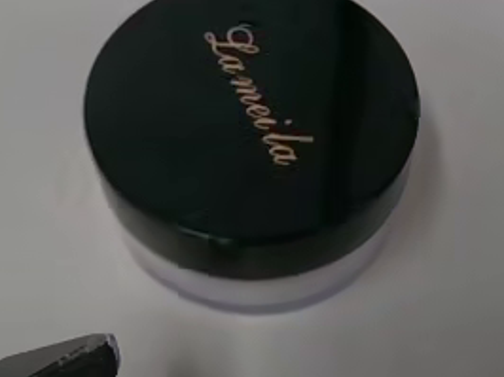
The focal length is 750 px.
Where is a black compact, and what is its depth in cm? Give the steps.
Pixel: (254, 110)
Opposite edges: (86, 99), (404, 178)
Apparent size = sqrt((404 - 86)**2 + (178 - 99)**2) = 328 px
Physical size ~ 4.9 cm
Depth = focal length * physical size / apparent size = 750 * 4.9 / 328 = 11.2 cm
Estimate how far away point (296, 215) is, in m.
0.11
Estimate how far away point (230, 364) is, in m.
0.12
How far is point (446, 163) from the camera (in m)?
0.14
